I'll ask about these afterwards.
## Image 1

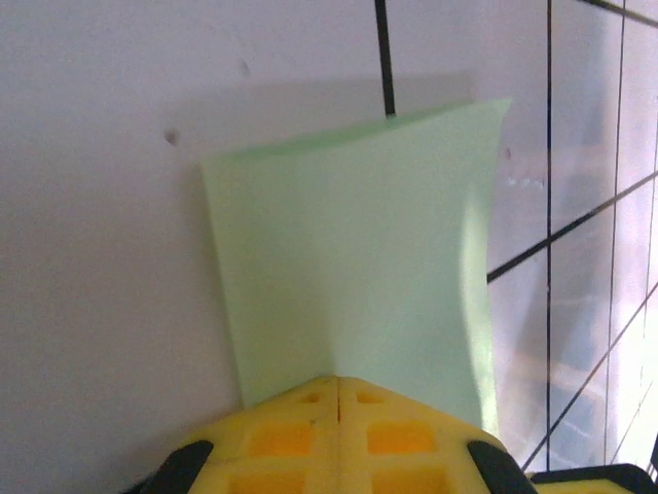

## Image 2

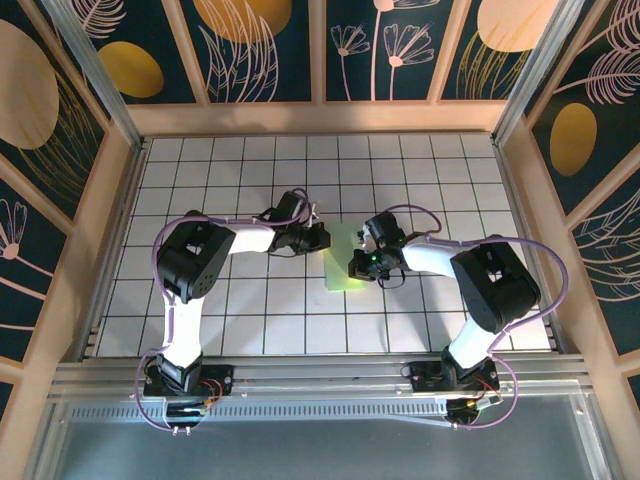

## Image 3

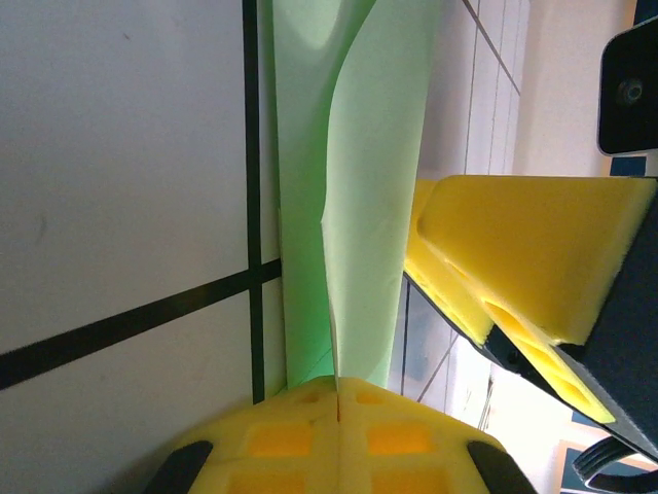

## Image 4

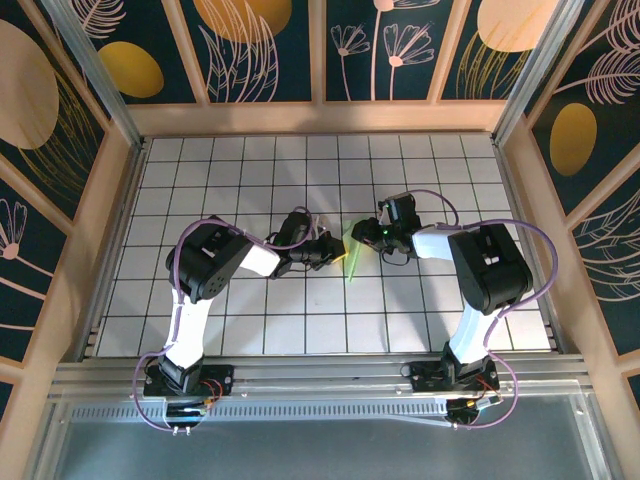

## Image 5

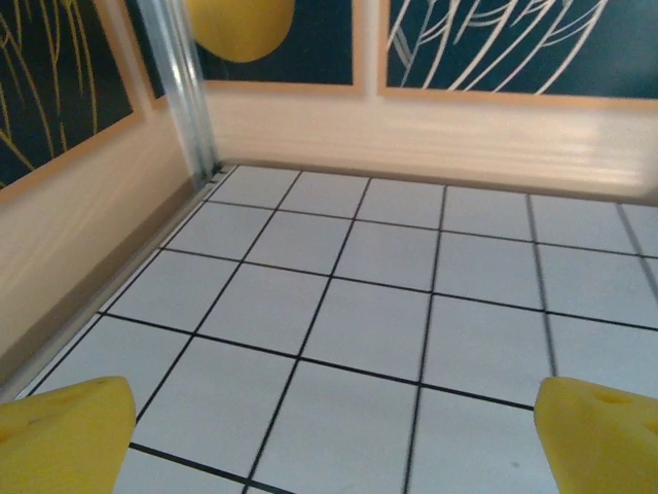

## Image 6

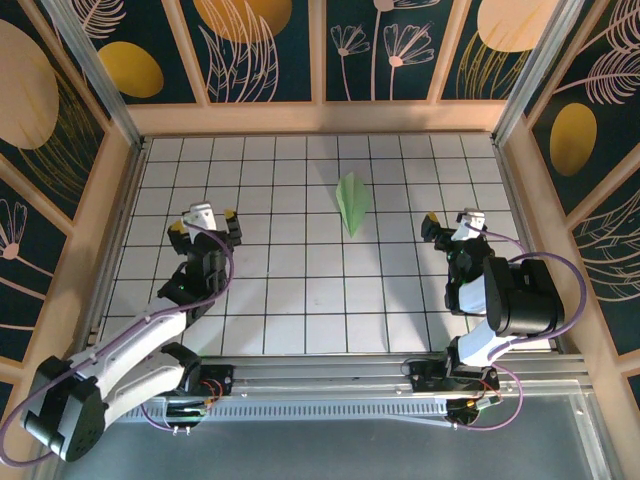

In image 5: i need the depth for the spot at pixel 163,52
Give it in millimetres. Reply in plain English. It's roughly 515 millimetres from the lens.
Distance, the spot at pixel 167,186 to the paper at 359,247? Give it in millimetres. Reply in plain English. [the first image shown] roughly 47 millimetres
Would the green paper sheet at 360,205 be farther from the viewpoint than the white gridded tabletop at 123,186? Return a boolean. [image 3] True
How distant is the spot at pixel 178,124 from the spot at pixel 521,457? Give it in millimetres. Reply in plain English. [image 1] Somewhere around 197 millimetres.
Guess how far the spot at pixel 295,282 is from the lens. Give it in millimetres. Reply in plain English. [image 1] About 86 millimetres from the camera.
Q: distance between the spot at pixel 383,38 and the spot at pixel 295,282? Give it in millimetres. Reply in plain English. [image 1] 62 millimetres
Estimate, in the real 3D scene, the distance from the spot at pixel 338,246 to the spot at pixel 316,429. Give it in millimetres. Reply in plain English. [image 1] It comes to 40 millimetres.
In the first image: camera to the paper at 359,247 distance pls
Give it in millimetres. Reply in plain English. 98 millimetres from the camera.
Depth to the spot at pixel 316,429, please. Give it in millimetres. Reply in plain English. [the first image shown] Its depth is about 69 millimetres.
